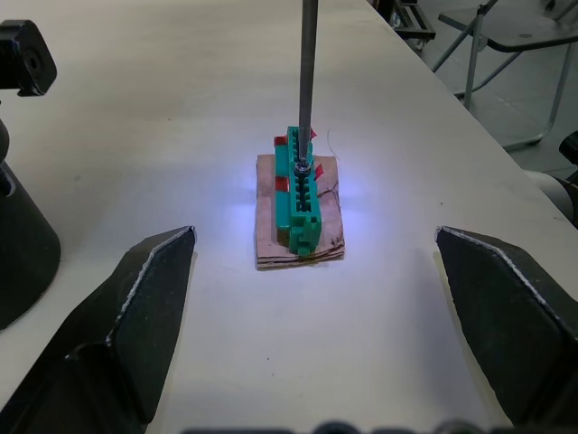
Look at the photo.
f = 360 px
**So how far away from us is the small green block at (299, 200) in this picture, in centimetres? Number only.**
10.1

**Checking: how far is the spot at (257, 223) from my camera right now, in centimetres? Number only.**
10.8

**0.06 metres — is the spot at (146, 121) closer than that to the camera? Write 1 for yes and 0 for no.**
0

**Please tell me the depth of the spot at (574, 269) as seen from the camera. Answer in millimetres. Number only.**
98

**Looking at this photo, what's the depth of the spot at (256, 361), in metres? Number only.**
0.081

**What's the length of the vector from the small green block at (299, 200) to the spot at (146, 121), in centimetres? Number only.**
8.4

